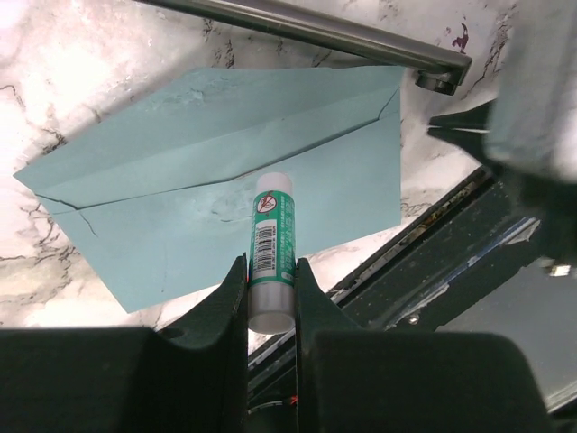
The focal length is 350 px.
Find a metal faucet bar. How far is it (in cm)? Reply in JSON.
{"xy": [442, 68], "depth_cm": 18.7}
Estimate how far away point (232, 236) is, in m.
0.248
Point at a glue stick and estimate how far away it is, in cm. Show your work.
Location: (271, 265)
Endpoints: (250, 253), (294, 253)
Size in the image = 294 - 250 = 44 px
Physical size ~ 1.8 cm
Distance = focal length * physical size / size in the image = 350 * 1.8 / 44 = 14.3 cm
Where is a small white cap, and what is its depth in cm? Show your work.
Location: (271, 299)
Endpoints: (271, 281), (271, 334)
Size in the image = 334 - 281 = 53 px
Physical size ~ 2.0 cm
Distance = focal length * physical size / size in the image = 350 * 2.0 / 53 = 13.2 cm
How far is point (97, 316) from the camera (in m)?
0.262
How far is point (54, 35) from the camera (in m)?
0.160
